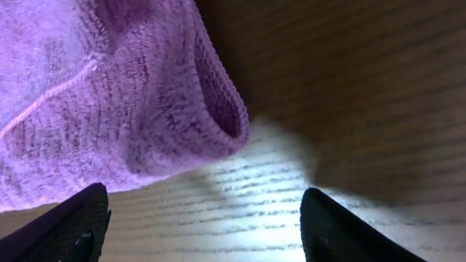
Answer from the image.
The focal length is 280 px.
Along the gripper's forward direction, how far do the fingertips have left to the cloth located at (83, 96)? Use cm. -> Roughly 4.4 cm ahead of the tips.
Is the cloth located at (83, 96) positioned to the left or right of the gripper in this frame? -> I'd say left.
